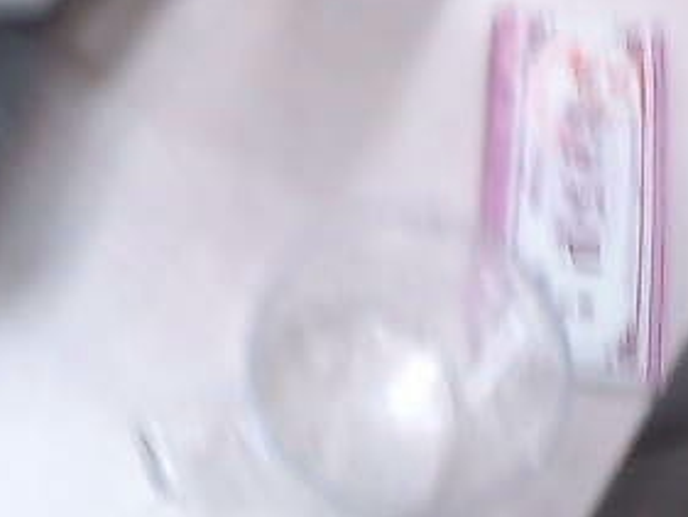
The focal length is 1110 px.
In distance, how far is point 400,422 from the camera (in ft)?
1.164

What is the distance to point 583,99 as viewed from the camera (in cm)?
39.0

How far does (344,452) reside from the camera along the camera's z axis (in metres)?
0.349

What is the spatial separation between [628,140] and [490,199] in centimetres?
5.1

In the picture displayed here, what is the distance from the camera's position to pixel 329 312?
0.363 m

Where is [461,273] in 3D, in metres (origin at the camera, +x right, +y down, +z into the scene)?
(0.038, 0.005, 0.373)

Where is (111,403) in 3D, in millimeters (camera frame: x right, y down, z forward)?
(-73, 46, 344)

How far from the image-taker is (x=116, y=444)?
0.341 metres

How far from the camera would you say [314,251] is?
0.369 meters

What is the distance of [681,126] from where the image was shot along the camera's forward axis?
40.0cm

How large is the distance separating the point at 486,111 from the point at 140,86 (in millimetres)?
120

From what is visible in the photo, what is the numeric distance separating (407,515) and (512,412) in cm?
4.8

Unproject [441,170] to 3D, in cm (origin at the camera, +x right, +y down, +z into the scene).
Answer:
(3.3, -3.0, 38.4)

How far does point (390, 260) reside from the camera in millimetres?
371

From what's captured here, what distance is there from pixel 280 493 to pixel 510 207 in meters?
0.120

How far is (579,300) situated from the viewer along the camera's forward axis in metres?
0.368

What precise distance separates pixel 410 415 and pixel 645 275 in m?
0.090

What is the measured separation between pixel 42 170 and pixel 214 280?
0.069 m
